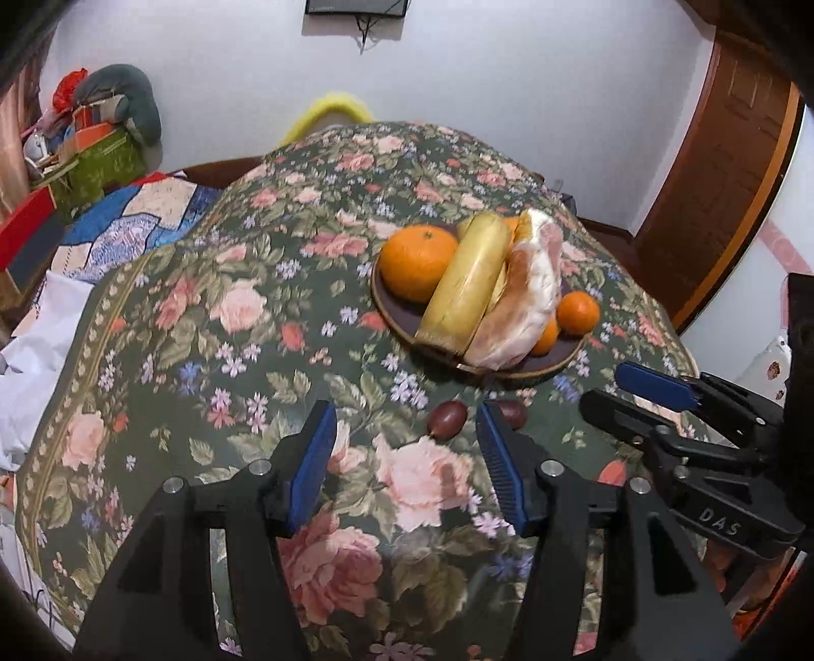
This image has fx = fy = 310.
If the robot collected items in top-down order as shown in the photo, which of the loose fruit at (446, 416) or the banana would be collected earlier?
=> The banana.
If a loop walks image rows from top to bottom, which of the banana or the loose fruit at (446, 416) does it hit last?
=> The loose fruit.
